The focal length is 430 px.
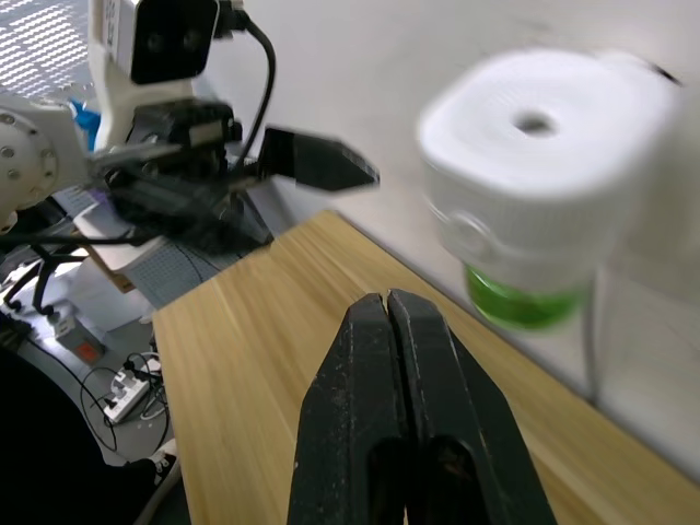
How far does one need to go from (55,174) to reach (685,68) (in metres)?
0.28

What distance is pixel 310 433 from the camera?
0.06 meters

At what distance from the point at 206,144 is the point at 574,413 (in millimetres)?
285

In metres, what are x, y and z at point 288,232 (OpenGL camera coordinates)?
(-0.084, 0.037, -0.569)

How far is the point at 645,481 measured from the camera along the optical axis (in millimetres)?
246

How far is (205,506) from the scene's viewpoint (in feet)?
1.07

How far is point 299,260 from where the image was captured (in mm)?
520

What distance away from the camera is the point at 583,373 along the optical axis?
31.3 cm

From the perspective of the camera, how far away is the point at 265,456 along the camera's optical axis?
346 mm

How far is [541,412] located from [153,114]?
303 millimetres

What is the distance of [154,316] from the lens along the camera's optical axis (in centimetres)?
53.7

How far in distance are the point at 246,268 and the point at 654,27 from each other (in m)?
0.47

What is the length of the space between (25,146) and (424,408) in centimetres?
22.7

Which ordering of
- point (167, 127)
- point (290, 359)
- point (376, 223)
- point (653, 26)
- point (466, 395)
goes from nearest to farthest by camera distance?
point (466, 395) → point (653, 26) → point (167, 127) → point (290, 359) → point (376, 223)

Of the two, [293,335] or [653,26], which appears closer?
[653,26]

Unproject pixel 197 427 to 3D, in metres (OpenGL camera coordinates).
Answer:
(-0.142, -0.154, -0.390)

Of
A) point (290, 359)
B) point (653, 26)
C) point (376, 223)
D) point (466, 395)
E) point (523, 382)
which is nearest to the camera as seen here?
point (466, 395)

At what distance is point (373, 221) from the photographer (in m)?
0.57

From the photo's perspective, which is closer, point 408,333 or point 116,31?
point 408,333

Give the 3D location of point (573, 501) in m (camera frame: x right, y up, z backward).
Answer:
(0.133, -0.144, -0.251)

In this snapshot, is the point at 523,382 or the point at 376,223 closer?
the point at 523,382

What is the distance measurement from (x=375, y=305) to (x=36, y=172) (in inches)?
8.05

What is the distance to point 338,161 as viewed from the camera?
0.701 ft
